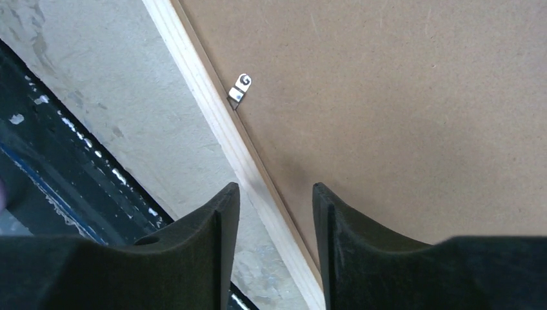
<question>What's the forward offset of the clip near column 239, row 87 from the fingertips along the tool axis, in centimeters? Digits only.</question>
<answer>4.9</answer>
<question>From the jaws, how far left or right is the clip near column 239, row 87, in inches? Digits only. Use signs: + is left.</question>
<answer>+0.8</answer>
